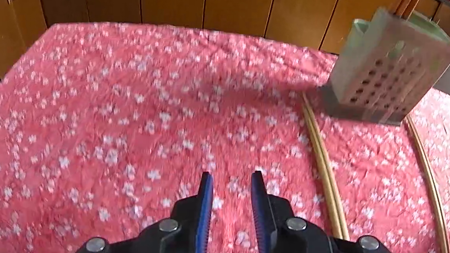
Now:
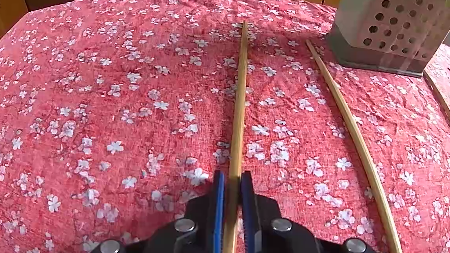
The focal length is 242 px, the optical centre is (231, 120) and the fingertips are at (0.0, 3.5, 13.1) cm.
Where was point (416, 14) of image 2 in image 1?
[399, 79]
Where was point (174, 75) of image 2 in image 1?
[197, 118]
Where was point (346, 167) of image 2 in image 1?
[320, 201]
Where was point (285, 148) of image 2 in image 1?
[277, 185]
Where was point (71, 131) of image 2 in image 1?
[115, 157]
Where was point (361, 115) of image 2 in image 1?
[338, 162]
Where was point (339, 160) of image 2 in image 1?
[315, 196]
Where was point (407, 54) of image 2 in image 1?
[388, 108]
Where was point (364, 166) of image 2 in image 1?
[327, 204]
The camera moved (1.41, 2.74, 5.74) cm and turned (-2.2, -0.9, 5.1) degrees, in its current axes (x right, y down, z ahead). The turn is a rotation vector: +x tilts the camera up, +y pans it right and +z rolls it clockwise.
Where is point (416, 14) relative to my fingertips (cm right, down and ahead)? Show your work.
Match in image 1: (399, 79)
Lens distortion: too large to triangulate
Depth ≈ 15.7 cm
Right of the camera ≈ 17.0 cm
Down from the camera ≈ -9.8 cm
From the fingertips = (right, down, depth) − fingertips = (17.0, -9.8, 15.7) − (0.0, 3.5, 13.1) = (17.0, -13.3, 2.6) cm
Between the fingers? no
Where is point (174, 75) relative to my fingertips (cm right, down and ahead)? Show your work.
Match in image 1: (197, 118)
Lens distortion: too large to triangulate
Depth ≈ 18.1 cm
Right of the camera ≈ -4.4 cm
Down from the camera ≈ -3.5 cm
From the fingertips = (right, down, depth) − fingertips = (-4.4, -3.5, 18.1) − (0.0, 3.5, 13.1) = (-4.4, -7.0, 5.0) cm
Between the fingers? no
